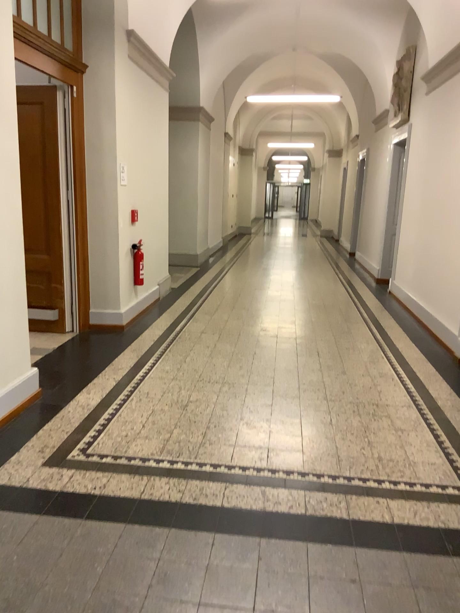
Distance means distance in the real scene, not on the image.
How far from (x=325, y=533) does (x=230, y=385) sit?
1.78 meters

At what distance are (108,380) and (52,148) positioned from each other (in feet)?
8.04

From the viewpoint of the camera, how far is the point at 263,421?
132 inches

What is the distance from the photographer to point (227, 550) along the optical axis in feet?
7.00

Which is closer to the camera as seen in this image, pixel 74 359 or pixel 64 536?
pixel 64 536

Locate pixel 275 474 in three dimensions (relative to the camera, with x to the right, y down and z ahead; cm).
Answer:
(25, 94, 273)

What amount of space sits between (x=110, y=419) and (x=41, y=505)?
0.95 meters

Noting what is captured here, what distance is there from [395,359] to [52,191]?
364cm

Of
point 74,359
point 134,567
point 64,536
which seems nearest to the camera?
point 134,567

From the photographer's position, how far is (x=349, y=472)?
2783 mm

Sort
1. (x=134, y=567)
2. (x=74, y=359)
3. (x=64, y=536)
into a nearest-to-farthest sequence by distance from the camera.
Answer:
(x=134, y=567), (x=64, y=536), (x=74, y=359)

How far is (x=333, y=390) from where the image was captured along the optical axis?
3926 mm

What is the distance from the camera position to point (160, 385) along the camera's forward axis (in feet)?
12.8

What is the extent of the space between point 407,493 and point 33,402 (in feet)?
8.09

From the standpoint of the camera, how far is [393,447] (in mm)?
3068

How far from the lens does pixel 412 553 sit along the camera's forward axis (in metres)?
2.16

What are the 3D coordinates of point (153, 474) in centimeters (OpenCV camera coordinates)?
(-40, 92, 269)

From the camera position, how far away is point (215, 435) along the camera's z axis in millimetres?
3139

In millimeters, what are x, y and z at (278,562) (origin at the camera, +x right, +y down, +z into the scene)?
(200, 1075, 2080)

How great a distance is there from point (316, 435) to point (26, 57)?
3499mm

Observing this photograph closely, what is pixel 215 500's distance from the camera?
248 centimetres
